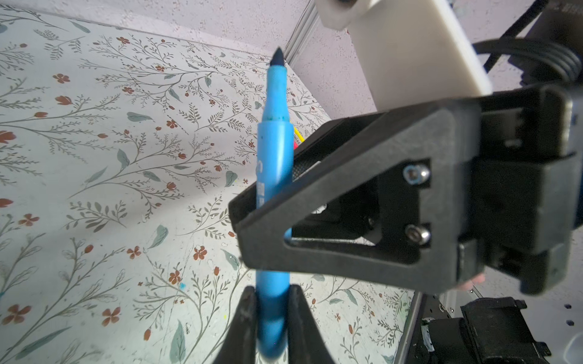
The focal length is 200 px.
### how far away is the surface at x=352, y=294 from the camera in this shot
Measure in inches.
13.2

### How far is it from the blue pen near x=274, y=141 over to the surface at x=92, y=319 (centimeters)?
22.9

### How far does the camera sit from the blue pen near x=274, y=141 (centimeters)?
7.9

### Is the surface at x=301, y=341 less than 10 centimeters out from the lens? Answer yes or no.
yes

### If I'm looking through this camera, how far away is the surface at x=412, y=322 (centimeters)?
37.0

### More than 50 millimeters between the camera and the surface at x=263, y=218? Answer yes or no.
yes

